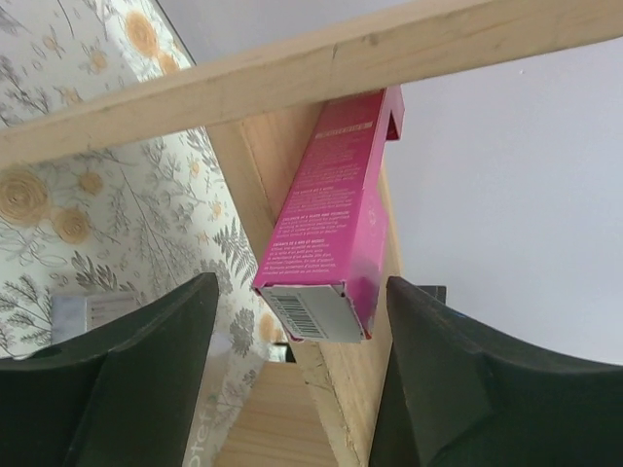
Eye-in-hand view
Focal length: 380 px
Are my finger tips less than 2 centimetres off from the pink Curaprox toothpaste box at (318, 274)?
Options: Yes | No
No
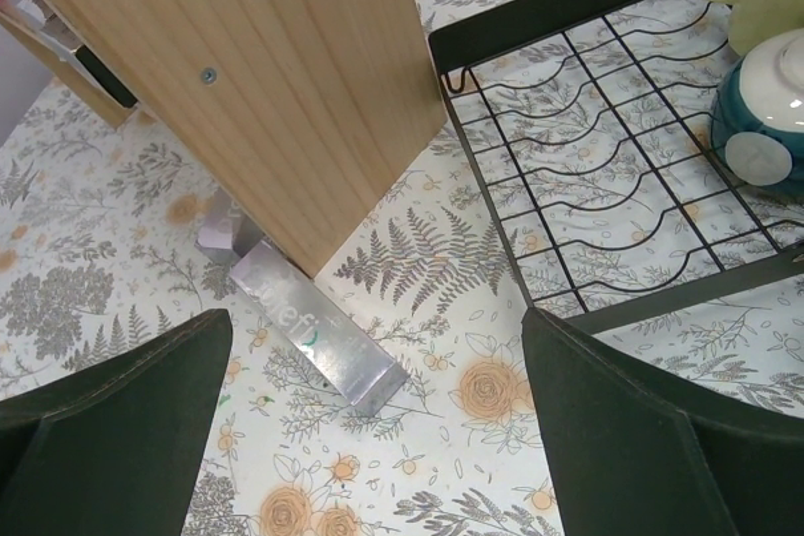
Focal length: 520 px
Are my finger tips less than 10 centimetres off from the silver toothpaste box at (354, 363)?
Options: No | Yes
No
